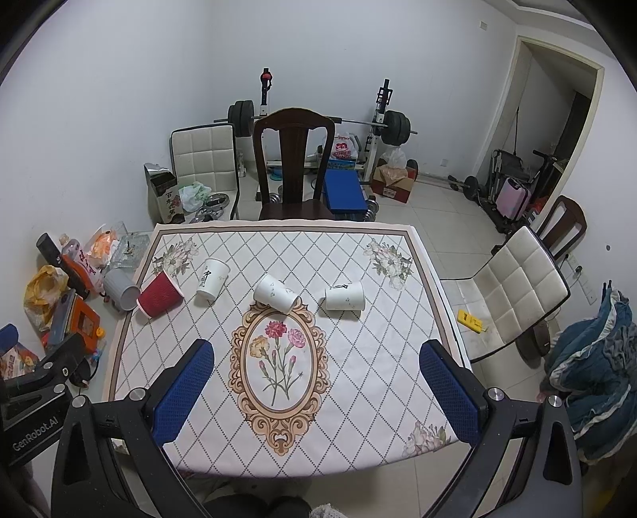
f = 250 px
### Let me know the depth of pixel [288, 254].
The camera is 70.4 centimeters from pixel [288, 254].

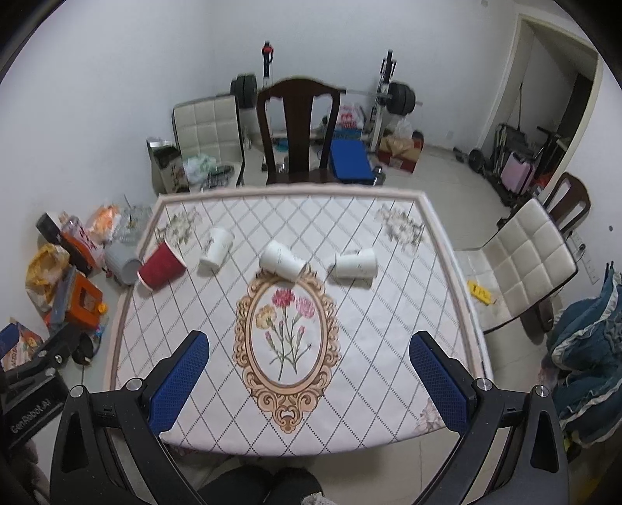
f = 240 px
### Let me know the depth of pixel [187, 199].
The camera is 69.6 centimeters from pixel [187, 199].

